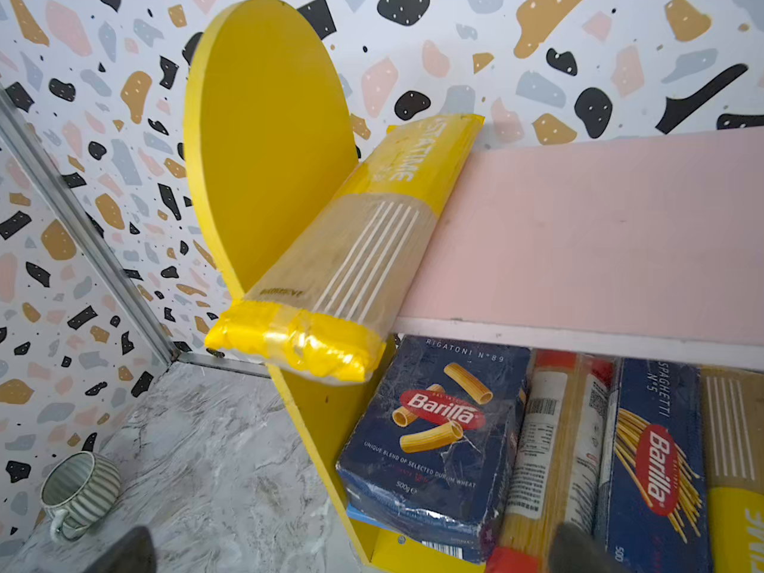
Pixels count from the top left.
[INFO] nearest fingertip candidate the wide Barilla box at (440,434) vs the narrow spaghetti box at (658,477): wide Barilla box
[INFO] remaining end effector advance to the red bag at (552,458) (mm): 210
